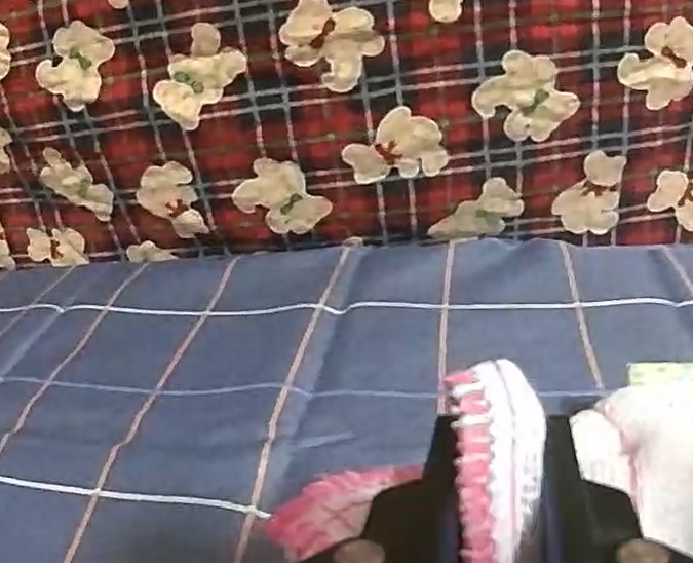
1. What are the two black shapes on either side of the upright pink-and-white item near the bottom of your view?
The gripper's fingers
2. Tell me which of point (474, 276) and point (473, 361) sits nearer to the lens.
Point (473, 361), it seems.
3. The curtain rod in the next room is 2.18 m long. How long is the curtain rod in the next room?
2.18 m
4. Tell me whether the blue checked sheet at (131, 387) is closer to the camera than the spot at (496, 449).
No.
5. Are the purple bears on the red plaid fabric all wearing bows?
The bears on the plaid fabric are cream or tan rather than purple, and many have a red or green bow.
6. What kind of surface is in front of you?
It is a blue cloth with a grid of white and orange-pink lines.
